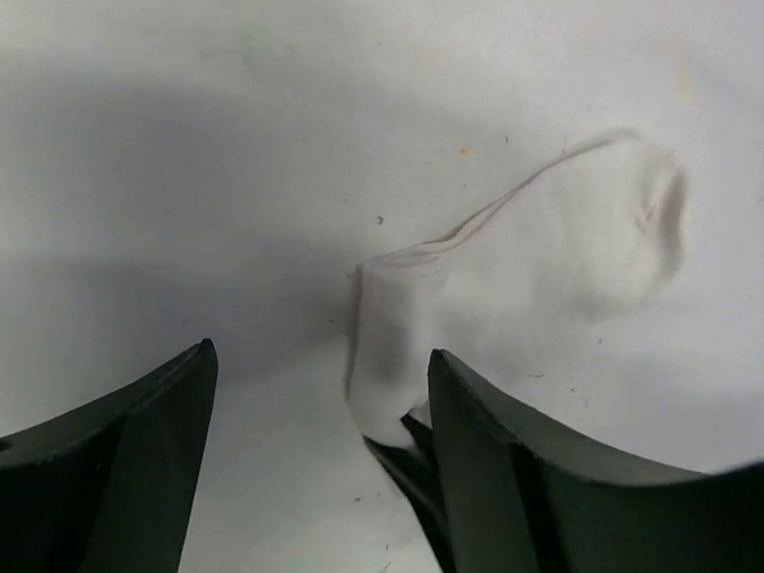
gripper has to go left to reach the plain white fabric sock located at (561,255)?
Answer:
no
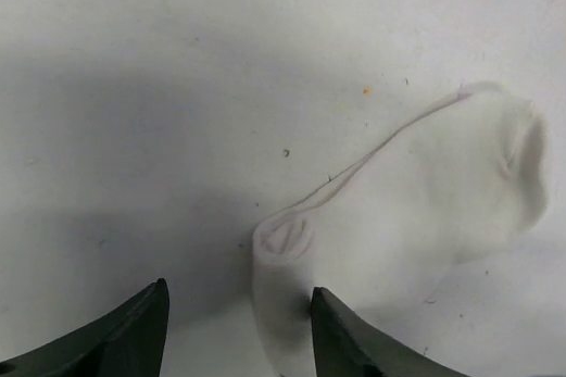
gripper has to go left to reach the plain white fabric sock located at (452,187)?
Answer:
no
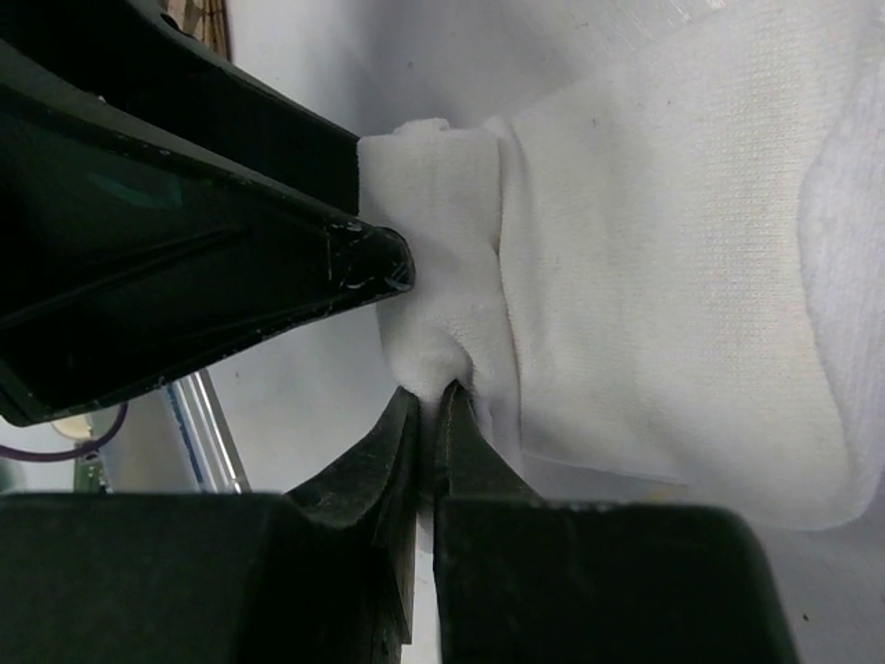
gripper has to go left to reach the plain white fabric sock located at (661,324)?
Answer:
no
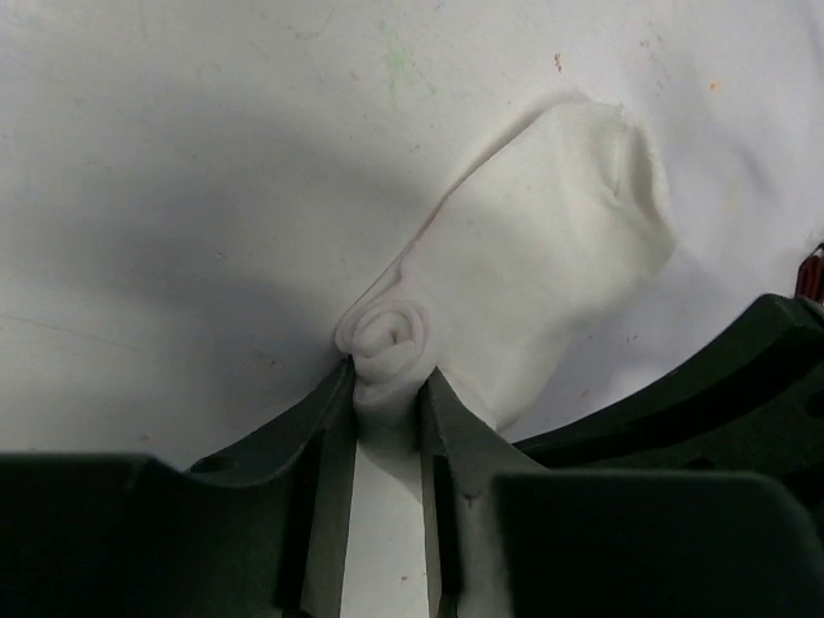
gripper has to go left to reach the plain white fabric sock located at (556,231)?
Answer:
no
